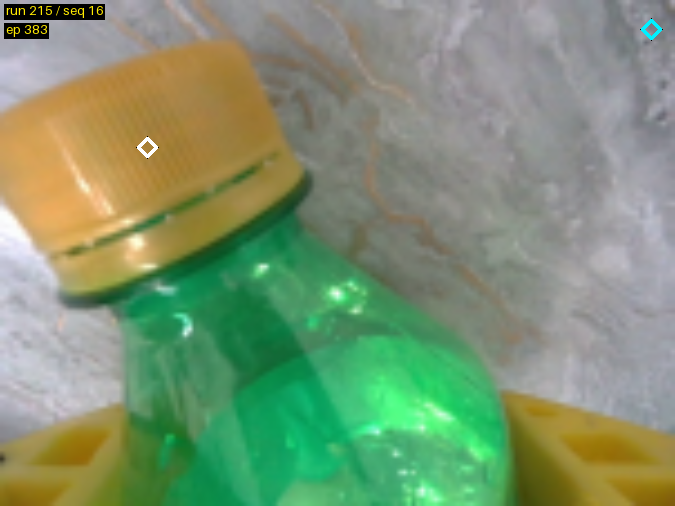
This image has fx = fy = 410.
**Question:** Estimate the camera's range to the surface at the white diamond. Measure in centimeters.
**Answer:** 6.5 centimetres

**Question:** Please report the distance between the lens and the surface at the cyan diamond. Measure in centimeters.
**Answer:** 8.8 centimetres

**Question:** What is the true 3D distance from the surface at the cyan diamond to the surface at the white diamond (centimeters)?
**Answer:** 10.5 centimetres

